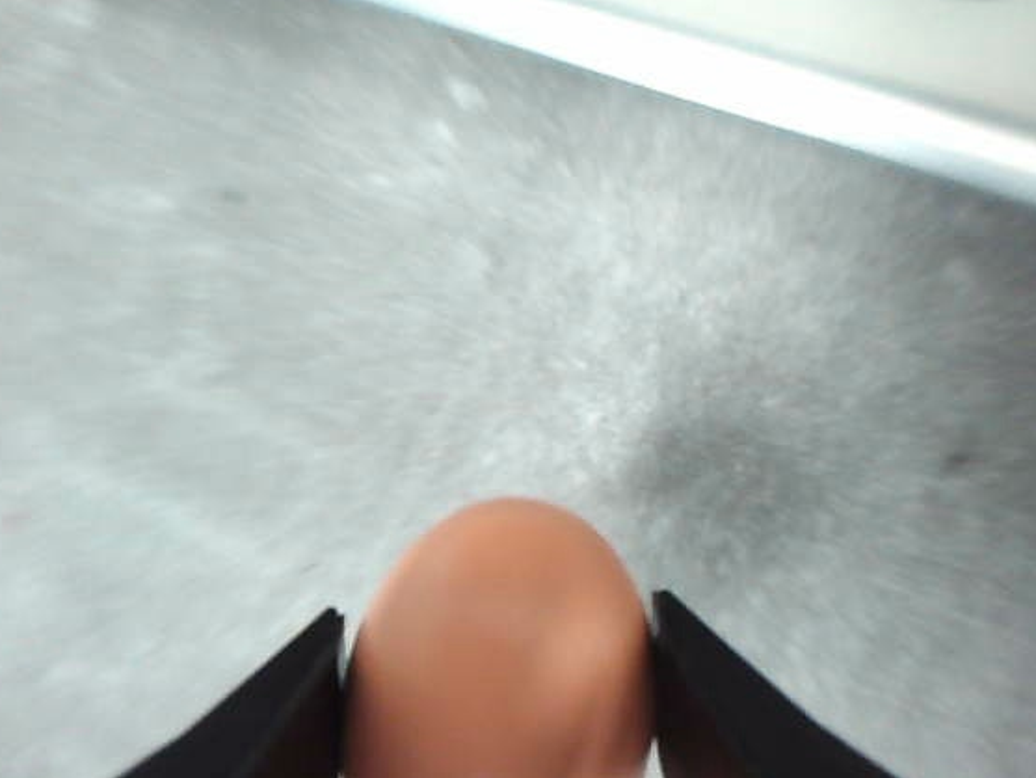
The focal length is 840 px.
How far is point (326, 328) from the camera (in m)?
0.22
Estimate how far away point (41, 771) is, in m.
0.23
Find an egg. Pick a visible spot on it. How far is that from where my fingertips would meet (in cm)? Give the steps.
Where the fingertips would meet: at (499, 628), depth ≈ 12.3 cm
Egg: at (501, 698), depth ≈ 9.7 cm
Ahead = object depth − fingertip depth = 9.7 − 12.3 = -2.6 cm
Right of the fingertips ≈ 0.0 cm
Down from the fingertips ≈ 0.2 cm
Total distance = √(ahead² + right² + down²) = √((-2.6)² + 0.0² + 0.2²) = 2.6 cm
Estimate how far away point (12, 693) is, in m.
0.24
